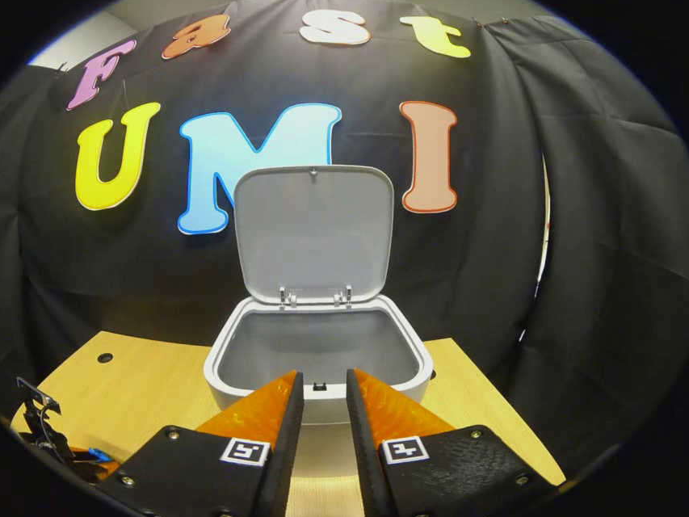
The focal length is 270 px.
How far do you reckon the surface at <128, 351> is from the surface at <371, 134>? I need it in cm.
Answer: approximately 88.6 cm
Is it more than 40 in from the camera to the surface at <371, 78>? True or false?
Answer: false
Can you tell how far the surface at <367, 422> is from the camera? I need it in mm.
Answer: approximately 84 mm
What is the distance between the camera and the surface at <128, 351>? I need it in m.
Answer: approximately 0.483 m
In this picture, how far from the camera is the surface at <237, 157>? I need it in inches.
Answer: approximately 17.7 in
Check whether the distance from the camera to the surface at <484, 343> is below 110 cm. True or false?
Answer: true
